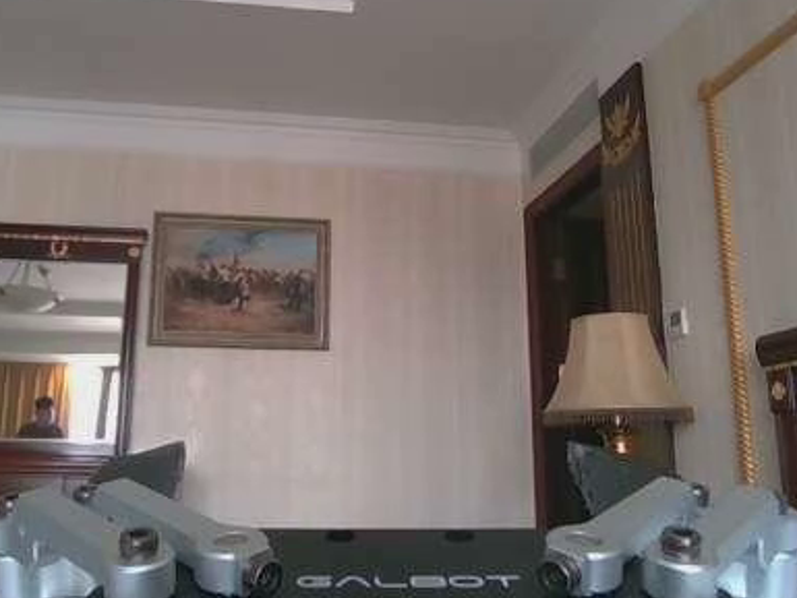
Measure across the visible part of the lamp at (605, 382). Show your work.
True span ≈ 36.9 cm
Edges: (545, 413), (659, 356)
Apparent span = √((659 − 545)² + (413 − 356)²) = 127 px
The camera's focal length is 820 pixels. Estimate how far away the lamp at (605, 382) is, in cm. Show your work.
Depth = focal length × true span ÷ apparent span = 820 × 36.9 ÷ 127 = 238.3 cm
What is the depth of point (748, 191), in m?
2.19
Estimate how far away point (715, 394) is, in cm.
228.9
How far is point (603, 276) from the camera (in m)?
3.55
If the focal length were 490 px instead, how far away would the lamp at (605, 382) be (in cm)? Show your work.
Depth = focal length × true span ÷ apparent span = 490 × 36.9 ÷ 127 = 142.4 cm
